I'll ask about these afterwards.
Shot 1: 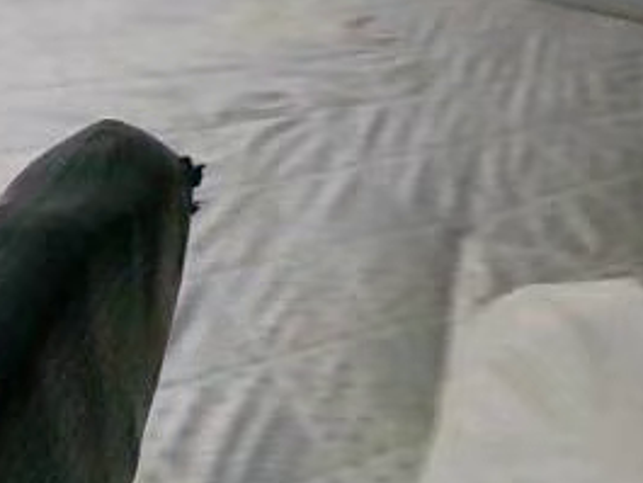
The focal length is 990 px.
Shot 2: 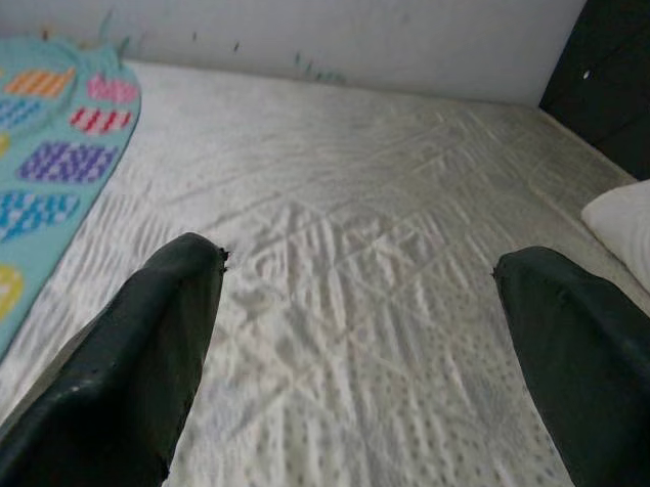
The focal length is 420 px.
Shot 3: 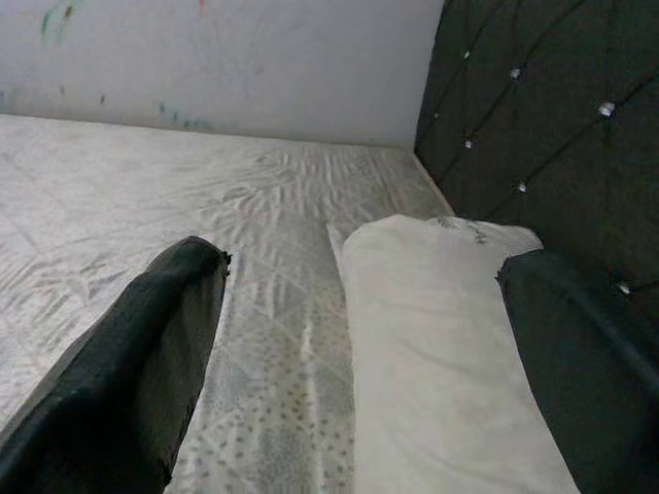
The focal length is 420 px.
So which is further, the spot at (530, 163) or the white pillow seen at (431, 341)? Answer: The spot at (530, 163)
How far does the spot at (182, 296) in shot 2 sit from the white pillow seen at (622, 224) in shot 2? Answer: Roughly 89.8 cm
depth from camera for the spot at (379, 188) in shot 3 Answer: Roughly 112.9 cm
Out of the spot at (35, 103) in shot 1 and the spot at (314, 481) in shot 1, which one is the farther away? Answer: The spot at (35, 103) in shot 1
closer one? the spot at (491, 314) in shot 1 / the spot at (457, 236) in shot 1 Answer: The spot at (491, 314) in shot 1
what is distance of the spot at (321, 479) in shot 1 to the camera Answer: Roughly 61.4 cm
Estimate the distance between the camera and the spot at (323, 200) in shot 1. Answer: Roughly 83.0 cm
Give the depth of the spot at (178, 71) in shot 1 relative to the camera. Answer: Roughly 96.5 cm
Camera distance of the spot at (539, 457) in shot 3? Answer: Roughly 34.5 cm
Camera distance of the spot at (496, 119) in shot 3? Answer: Roughly 86.9 cm
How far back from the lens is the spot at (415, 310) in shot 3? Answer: Roughly 51.6 cm
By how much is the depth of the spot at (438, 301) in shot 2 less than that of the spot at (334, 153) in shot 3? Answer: 70.5 cm
